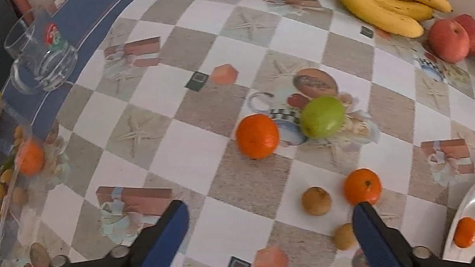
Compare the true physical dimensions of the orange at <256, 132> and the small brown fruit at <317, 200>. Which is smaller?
the small brown fruit

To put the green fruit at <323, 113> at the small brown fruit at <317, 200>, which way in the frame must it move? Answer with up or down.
down

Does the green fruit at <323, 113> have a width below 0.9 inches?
no

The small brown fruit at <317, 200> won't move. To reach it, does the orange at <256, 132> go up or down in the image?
down

